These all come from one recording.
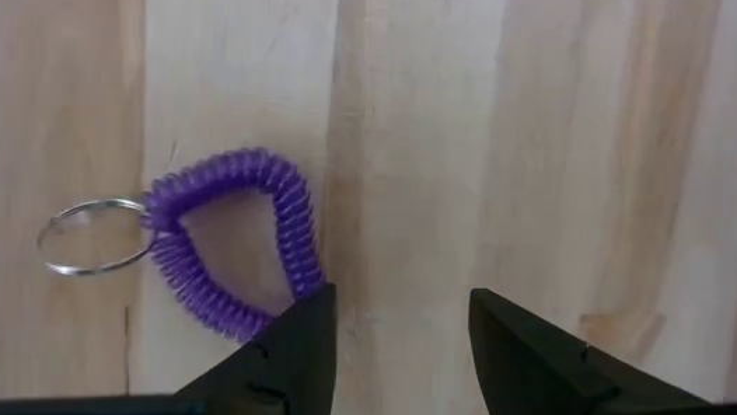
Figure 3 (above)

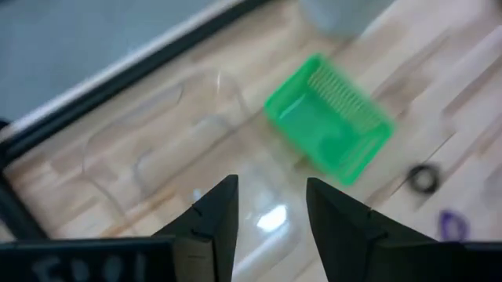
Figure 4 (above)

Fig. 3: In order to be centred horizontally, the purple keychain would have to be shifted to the right.
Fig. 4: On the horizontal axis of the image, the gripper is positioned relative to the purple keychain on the left.
